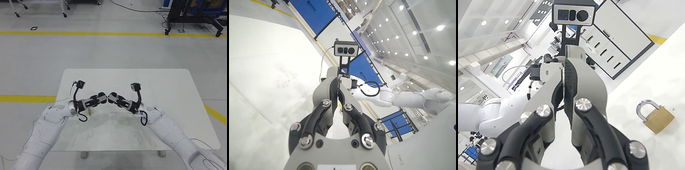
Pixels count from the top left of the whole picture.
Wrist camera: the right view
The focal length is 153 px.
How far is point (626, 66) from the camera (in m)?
2.318
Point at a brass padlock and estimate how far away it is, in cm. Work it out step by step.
Pixel: (655, 114)
Endpoints: (644, 124), (661, 105)
Size in pixels = sqrt((661 - 644)**2 + (124 - 105)**2) = 25 px
Physical size ~ 4.5 cm
Depth = focal length * physical size / size in pixels = 153 * 4.5 / 25 = 27.5 cm
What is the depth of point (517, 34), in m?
6.721
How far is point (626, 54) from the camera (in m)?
2.254
